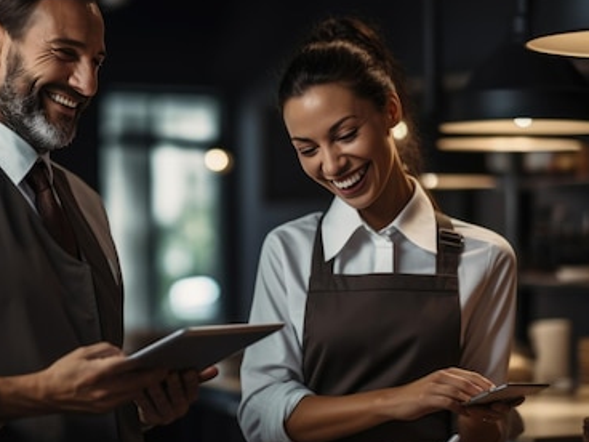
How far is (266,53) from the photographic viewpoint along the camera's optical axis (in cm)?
1055

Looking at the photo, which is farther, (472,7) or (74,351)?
(472,7)

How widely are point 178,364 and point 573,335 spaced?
5.24 metres

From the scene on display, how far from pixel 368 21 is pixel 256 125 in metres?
7.51

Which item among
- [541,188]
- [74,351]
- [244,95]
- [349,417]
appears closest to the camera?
[74,351]

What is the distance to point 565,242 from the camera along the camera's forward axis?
23.0 ft

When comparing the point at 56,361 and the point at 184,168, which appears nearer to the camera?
the point at 56,361

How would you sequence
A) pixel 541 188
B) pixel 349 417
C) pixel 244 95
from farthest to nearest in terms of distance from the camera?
pixel 244 95 → pixel 541 188 → pixel 349 417

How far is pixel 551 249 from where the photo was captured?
7.08 meters

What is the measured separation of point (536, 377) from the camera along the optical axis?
237 inches

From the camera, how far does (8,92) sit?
8.22 ft

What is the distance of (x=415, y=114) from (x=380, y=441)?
2.64ft

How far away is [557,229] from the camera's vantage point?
281 inches

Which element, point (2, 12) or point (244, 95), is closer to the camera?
point (2, 12)

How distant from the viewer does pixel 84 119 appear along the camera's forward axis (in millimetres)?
10995

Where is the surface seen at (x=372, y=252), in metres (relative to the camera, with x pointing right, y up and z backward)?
(0.16, -0.07, -2.94)

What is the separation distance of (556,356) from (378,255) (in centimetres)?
330

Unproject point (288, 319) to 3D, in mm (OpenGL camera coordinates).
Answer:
(-12, -209, -2919)

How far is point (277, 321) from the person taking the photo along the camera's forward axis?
2.92 m

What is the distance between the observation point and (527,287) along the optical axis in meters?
7.29

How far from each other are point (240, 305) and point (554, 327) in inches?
207

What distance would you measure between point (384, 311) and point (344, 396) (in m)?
0.21

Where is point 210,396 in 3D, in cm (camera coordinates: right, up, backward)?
(-40, -83, -654)
